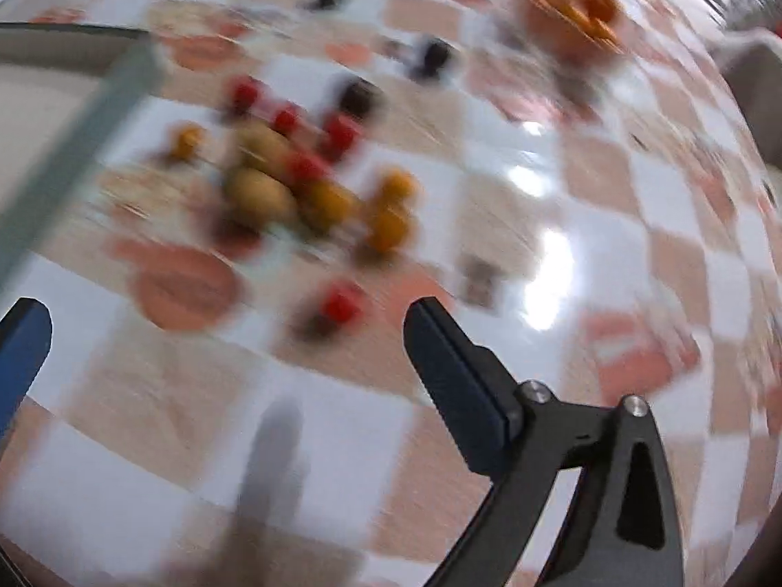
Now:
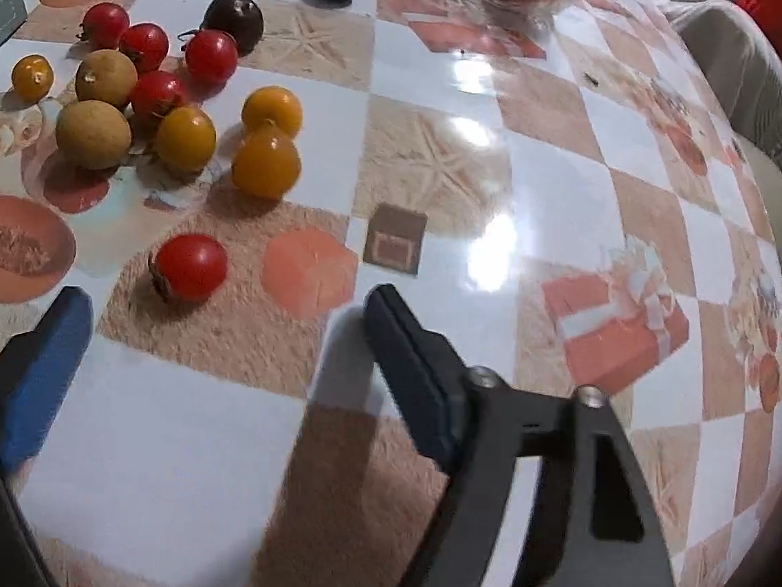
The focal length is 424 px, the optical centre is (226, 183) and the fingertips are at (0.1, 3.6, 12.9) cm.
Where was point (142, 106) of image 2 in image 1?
[293, 177]
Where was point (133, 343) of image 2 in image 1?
[299, 364]
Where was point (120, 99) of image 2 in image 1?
[274, 170]
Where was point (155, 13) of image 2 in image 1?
[288, 86]
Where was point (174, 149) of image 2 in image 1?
[320, 213]
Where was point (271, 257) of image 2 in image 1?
[395, 298]
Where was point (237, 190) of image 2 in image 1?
[370, 248]
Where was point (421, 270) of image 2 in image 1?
[499, 310]
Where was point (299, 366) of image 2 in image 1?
[419, 380]
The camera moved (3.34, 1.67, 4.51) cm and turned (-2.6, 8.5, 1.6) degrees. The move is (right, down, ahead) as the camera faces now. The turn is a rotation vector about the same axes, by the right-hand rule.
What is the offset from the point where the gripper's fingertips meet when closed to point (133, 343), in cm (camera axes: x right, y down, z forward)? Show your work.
Match in image 1: (299, 364)
Lens distortion: too large to triangulate
Depth ≈ 11.5 cm
Right of the camera ≈ -2.7 cm
Down from the camera ≈ 4.6 cm
From the fingertips = (right, down, depth) - fingertips = (-2.7, 4.6, 11.5) - (0.1, 3.6, 12.9) = (-2.8, 1.0, -1.4) cm
Would the fingertips close on that exact spot? maybe
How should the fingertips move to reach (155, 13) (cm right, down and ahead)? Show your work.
Match in image 1: (288, 86)
Lens distortion: too large to triangulate
Depth ≈ 20.9 cm
Right of the camera ≈ -3.8 cm
Down from the camera ≈ -9.0 cm
From the fingertips = (right, down, depth) - fingertips = (-3.8, -9.0, 20.9) - (0.1, 3.6, 12.9) = (-3.9, -12.6, 8.0) cm
Would the fingertips close on that exact spot? no
